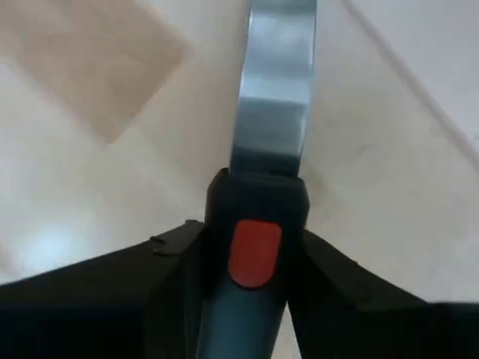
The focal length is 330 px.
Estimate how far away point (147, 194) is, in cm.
12.7
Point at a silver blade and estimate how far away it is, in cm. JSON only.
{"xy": [277, 73], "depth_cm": 8.8}
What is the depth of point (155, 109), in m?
0.114
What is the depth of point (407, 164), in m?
0.114
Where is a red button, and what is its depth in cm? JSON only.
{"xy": [255, 244], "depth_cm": 8.1}
